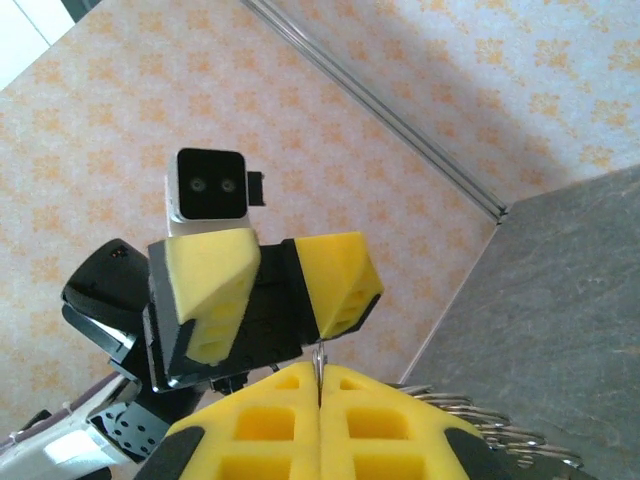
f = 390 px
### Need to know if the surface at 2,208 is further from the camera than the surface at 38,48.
No

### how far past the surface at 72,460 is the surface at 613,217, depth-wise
0.225 m

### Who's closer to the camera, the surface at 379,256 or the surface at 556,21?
The surface at 556,21

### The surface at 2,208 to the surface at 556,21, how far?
0.940 m

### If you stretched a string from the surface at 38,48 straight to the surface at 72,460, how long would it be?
2.645 m

